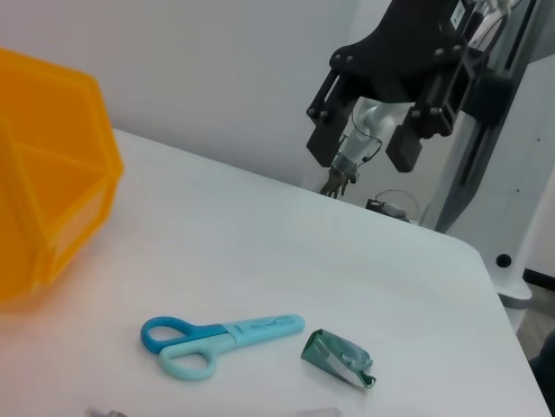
**how long is the green plastic scrap at <334, 354>
Tell me briefly.**
Maybe 4.0 centimeters.

**I need the width of the green plastic scrap at <334, 354>. Tell me briefly.**
I'd say 2.3 centimeters.

